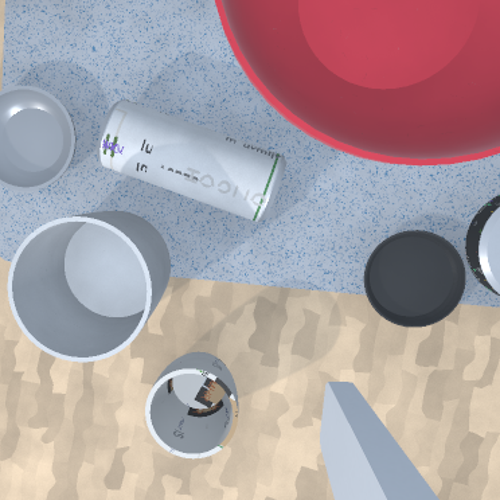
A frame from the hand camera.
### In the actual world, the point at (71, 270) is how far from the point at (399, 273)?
0.263 m

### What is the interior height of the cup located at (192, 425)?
0.061 m

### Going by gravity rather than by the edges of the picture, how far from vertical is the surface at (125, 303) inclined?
90°

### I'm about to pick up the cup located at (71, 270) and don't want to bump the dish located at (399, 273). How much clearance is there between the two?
0.151 m

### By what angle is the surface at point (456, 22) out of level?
0°

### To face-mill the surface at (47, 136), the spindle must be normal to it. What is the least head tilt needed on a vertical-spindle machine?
0°

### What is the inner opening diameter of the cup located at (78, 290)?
0.090 m

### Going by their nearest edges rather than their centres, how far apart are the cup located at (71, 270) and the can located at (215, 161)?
0.029 m

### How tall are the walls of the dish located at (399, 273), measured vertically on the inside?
0.010 m

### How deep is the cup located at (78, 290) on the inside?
0.095 m

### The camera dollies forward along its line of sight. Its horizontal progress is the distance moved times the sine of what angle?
8°

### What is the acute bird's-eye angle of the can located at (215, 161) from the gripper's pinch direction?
18°

